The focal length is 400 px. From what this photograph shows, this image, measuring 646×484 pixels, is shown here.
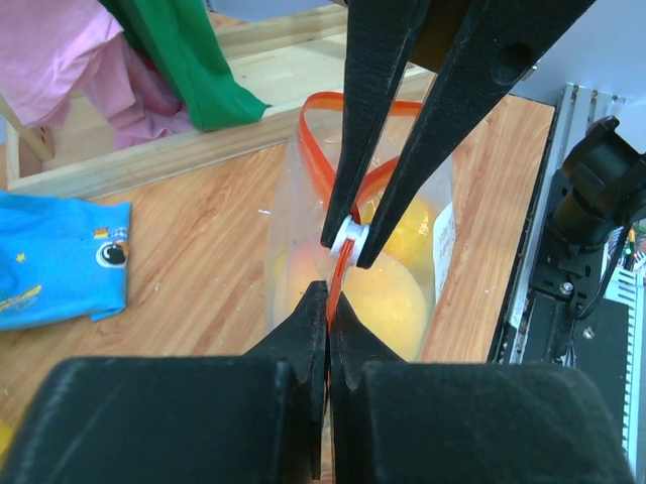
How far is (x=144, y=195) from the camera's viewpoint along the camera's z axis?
51.4cm

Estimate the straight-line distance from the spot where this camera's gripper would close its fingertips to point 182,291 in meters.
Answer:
0.33

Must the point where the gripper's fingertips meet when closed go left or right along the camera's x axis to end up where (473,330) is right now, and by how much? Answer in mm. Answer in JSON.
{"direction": "right", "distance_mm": 153}

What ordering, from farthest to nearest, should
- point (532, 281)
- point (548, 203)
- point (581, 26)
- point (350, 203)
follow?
point (581, 26), point (548, 203), point (532, 281), point (350, 203)

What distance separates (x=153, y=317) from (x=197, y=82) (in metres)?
0.25

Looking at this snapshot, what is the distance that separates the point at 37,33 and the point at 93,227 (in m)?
0.22

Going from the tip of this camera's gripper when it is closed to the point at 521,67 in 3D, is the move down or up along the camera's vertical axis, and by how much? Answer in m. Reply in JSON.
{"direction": "up", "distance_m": 0.060}

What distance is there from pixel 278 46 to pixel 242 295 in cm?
47.6

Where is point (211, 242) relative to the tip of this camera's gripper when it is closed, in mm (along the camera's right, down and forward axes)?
(-141, -22, 325)

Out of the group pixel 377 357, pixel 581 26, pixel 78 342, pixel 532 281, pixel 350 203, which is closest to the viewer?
pixel 377 357

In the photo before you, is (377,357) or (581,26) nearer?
(377,357)

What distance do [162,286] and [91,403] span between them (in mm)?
444

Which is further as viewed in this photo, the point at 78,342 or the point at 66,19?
the point at 78,342

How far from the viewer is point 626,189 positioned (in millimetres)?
354

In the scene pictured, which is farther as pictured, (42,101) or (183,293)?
(183,293)

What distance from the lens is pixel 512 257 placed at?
1.523ft

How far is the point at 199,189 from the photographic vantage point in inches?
20.46

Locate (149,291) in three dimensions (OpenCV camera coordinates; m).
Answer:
(-0.200, 0.052, 0.437)

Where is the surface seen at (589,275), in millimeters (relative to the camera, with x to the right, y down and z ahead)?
(294, 34, 439)

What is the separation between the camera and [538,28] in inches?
3.21

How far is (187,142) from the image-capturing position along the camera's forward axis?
0.50m

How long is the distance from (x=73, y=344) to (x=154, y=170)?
0.756 feet

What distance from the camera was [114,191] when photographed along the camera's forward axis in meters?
0.51

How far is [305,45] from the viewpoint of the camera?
2.283 ft

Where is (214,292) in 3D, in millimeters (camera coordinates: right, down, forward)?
(-127, 53, 438)

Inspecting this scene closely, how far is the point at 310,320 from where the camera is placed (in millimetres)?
106

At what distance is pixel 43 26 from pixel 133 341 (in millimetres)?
293
